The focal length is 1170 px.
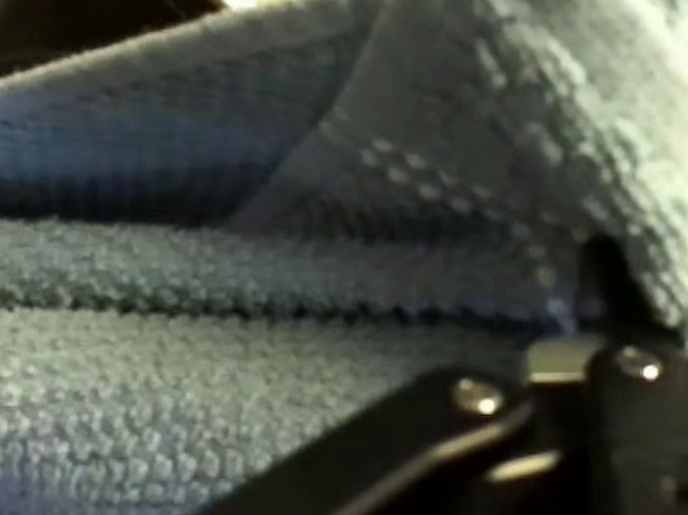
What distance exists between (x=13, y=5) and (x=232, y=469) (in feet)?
1.38

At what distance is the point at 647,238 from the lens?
0.14 meters

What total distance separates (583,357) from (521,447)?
2.2cm

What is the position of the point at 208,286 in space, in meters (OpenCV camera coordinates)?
(-0.019, 0.004, 0.169)

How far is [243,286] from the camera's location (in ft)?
0.55

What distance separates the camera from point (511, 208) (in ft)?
0.49

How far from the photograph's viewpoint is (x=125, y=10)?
57.8cm

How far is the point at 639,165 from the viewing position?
13.7 centimetres

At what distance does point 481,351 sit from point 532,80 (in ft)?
0.13

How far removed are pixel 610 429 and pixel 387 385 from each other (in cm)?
4.8

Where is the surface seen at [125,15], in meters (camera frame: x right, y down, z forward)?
(-0.105, -0.119, 0.578)

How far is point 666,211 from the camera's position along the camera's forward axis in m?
0.14

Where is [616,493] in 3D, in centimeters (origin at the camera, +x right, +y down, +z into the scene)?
(2.3, 2.0, 9.8)

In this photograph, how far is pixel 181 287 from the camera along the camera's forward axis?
0.17 metres

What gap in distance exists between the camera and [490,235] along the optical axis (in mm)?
154

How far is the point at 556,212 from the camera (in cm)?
14.6
